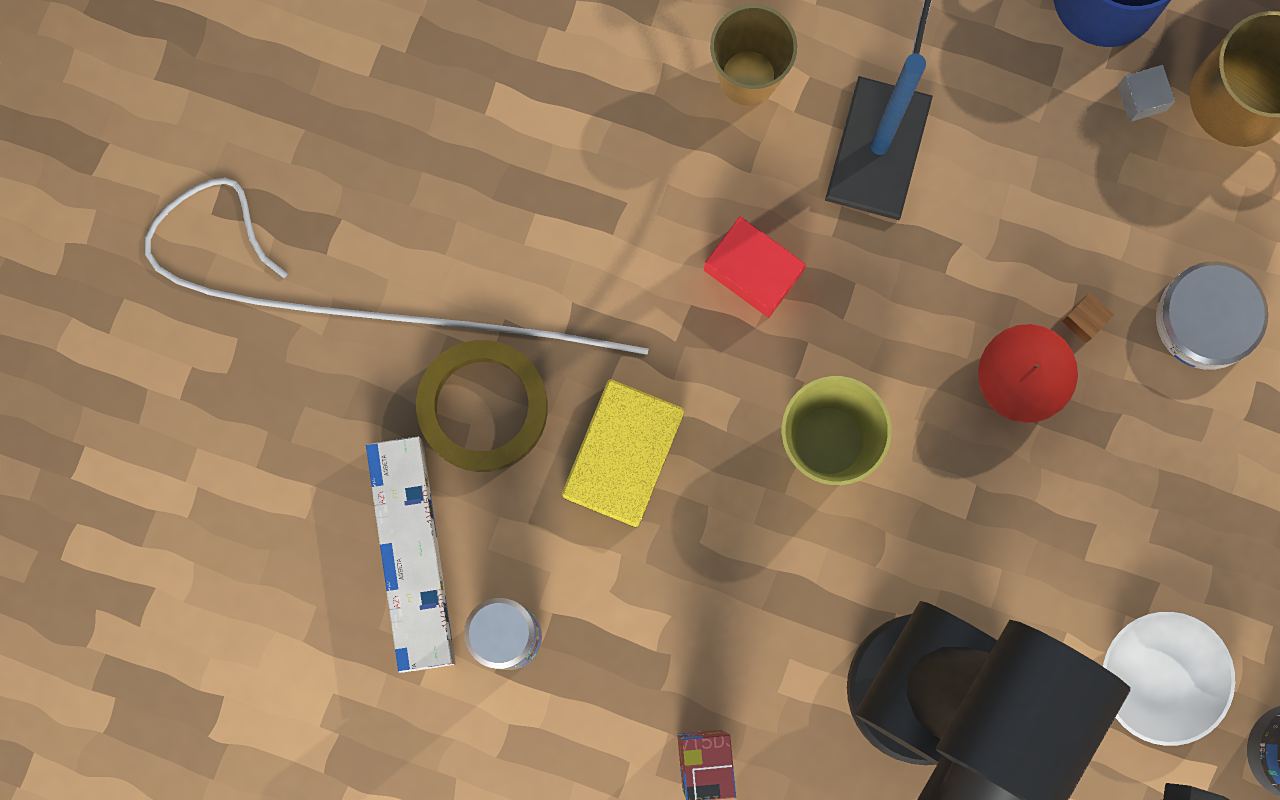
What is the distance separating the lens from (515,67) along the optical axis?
1925 millimetres

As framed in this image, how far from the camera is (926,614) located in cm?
172.5

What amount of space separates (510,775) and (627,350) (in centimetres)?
35.6

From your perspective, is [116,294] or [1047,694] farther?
[116,294]

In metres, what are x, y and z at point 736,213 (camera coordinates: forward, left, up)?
(1.909, -0.080, 0.154)

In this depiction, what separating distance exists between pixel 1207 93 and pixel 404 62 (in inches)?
25.88

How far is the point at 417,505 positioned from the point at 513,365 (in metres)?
0.138

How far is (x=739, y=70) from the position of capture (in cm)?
192.0

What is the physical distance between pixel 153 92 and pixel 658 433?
20.05 inches

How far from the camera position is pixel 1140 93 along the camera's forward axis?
6.195 feet

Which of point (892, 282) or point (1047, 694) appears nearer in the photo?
point (1047, 694)

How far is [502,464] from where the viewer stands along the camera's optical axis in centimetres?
186.0

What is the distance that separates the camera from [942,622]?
67.35 inches

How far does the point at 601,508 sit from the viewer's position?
1.854 meters

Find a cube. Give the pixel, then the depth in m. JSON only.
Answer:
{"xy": [1146, 93], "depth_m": 1.888}

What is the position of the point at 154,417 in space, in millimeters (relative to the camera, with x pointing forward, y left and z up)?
(1889, 396, -14)

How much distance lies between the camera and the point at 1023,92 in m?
1.922

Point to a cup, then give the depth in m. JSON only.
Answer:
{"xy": [752, 52], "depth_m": 1.922}

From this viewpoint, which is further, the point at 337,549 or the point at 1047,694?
the point at 337,549
